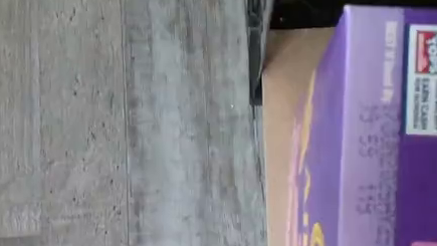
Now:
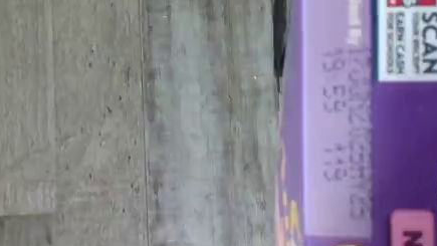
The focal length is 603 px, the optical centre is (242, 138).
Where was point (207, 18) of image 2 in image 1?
[187, 49]
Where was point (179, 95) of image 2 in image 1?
[159, 122]
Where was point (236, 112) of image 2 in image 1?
[214, 138]
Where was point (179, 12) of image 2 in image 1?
[160, 44]
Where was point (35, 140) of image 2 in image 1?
[21, 164]
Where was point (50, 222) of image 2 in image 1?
[35, 243]
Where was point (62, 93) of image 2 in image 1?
[48, 120]
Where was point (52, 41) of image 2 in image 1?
[39, 70]
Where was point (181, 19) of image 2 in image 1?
[162, 50]
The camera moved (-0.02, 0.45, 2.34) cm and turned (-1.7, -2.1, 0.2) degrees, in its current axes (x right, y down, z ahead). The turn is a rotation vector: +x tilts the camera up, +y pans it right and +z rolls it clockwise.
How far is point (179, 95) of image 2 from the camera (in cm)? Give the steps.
In image 1: (159, 122)
Lens distortion: small
Without the rotation = (159, 122) rotated by (1.7, 2.1, -0.2) degrees = (181, 104)
Disparity in y = 104 - 95 = 9 px, too small to triangulate
Estimated depth ≈ 38.8 cm
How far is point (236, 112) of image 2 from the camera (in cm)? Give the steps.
In image 1: (214, 138)
Lens distortion: small
Without the rotation = (214, 138) rotated by (1.7, 2.1, -0.2) degrees = (236, 120)
Disparity in y = 120 - 112 = 8 px, too small to triangulate
Estimated depth ≈ 38.6 cm
